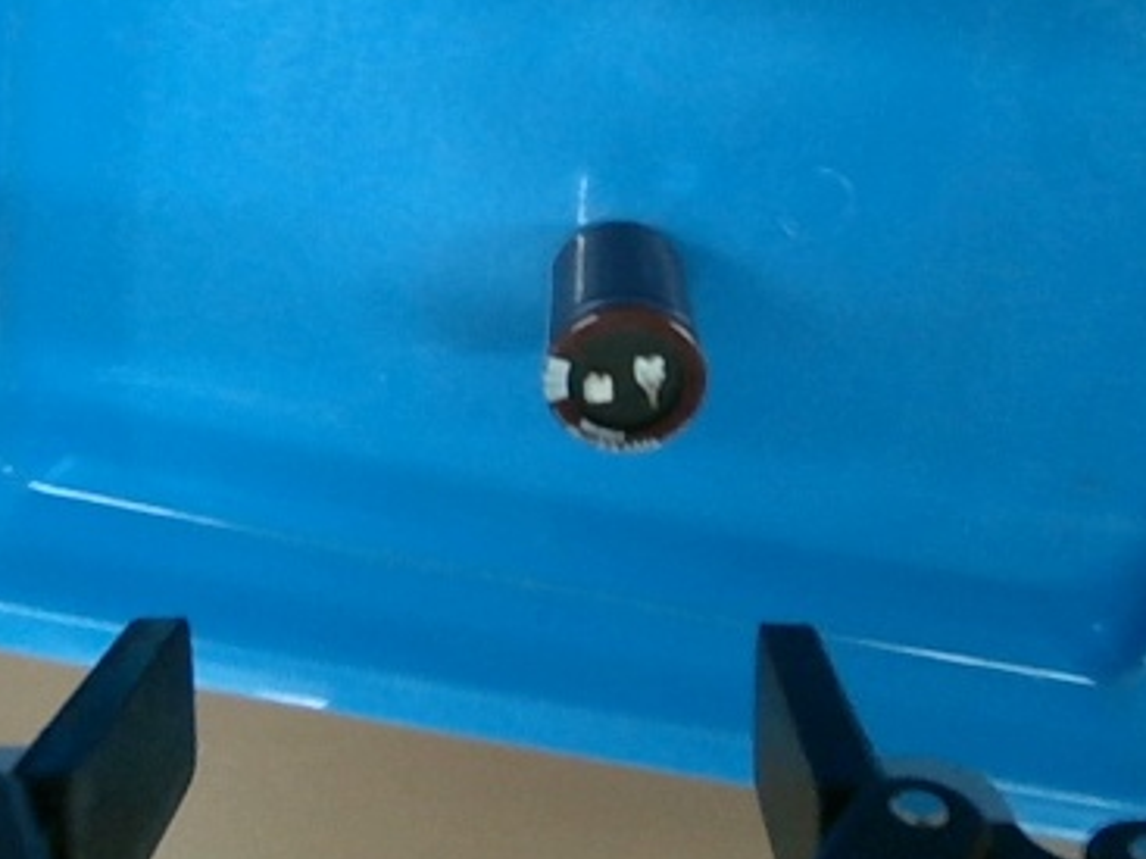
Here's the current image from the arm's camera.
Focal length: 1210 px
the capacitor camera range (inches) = 8.7
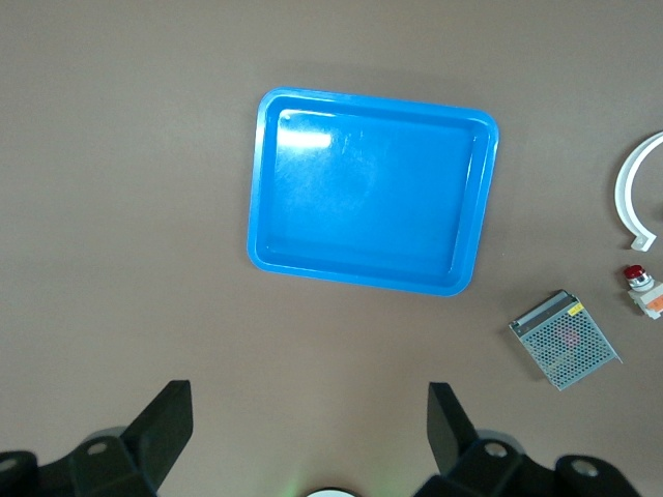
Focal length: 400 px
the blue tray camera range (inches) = 23.5
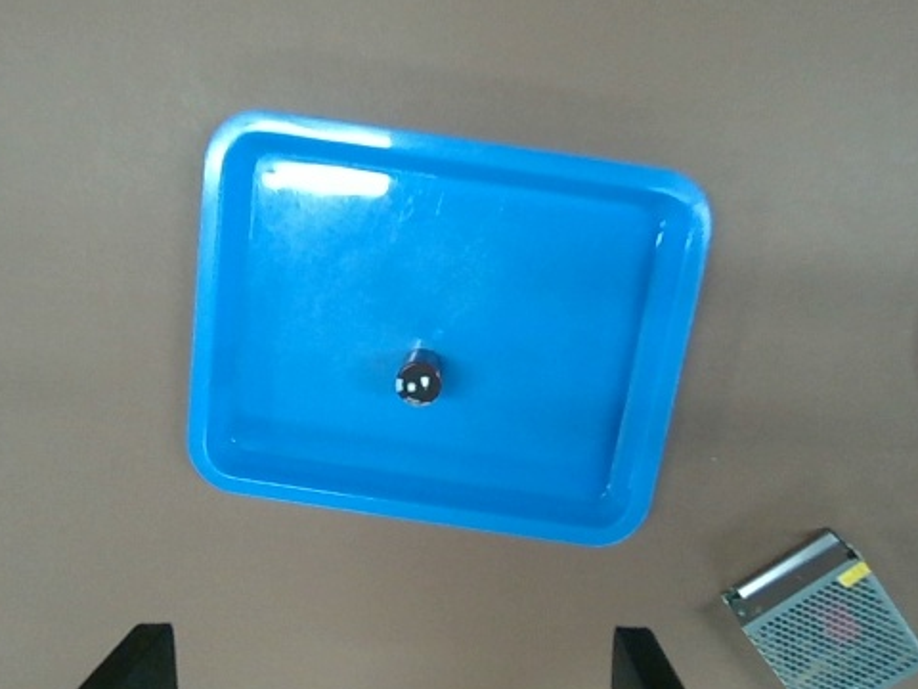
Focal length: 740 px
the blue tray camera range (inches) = 20.5
